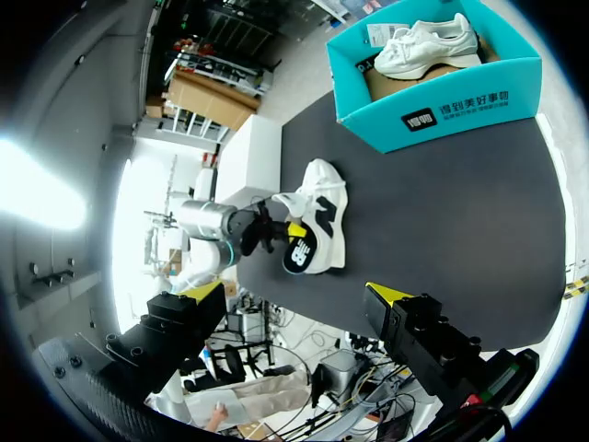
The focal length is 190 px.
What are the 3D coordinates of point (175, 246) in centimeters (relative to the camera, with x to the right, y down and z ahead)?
(-267.5, 64.4, 370.3)

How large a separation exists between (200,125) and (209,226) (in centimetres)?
497.8

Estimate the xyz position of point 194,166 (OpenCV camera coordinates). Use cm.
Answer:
(-259.7, -131.0, 440.5)

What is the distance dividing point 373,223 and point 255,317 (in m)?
1.921

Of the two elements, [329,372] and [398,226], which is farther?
[329,372]

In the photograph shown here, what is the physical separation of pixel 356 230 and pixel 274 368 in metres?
1.880

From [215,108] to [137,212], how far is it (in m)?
2.875

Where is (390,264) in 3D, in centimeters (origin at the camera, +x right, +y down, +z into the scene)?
(19.1, 9.5, 35.2)

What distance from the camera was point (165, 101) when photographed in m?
3.234

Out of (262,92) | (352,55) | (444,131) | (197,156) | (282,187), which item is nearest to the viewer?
(444,131)

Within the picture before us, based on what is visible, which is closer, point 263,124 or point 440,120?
point 440,120

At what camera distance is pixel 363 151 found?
433 mm

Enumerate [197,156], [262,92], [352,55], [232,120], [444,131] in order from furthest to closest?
[197,156]
[232,120]
[262,92]
[352,55]
[444,131]

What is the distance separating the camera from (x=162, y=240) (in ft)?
11.632

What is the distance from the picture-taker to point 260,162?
2.188 ft

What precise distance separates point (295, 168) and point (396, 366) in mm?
1152

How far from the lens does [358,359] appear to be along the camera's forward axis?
36.20 inches

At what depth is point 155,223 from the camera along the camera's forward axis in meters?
1.459

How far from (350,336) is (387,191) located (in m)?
1.042

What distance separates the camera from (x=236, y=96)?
288.8 centimetres

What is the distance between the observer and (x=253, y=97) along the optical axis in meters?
3.135

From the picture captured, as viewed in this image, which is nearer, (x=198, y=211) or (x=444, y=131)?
(x=444, y=131)

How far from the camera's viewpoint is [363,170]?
433mm
